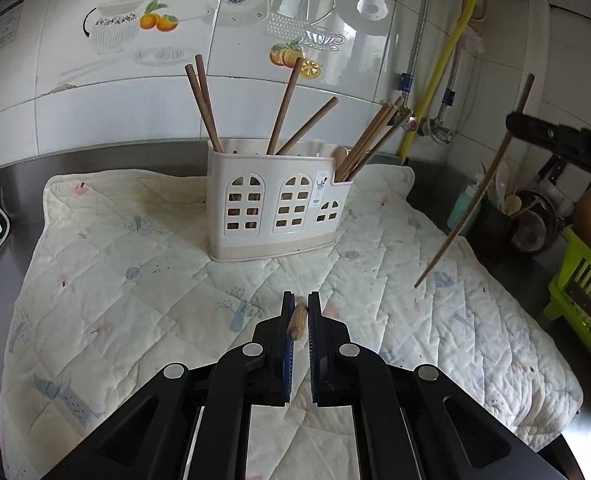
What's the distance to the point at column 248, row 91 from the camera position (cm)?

37.3 centimeters

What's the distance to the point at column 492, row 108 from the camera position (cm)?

45.8 centimeters

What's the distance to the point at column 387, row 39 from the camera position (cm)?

37.8 centimeters

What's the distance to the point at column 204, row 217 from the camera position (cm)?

39.3 centimeters

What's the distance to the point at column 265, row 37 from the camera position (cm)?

32.1 centimeters

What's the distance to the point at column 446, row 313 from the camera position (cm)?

30.2 centimeters

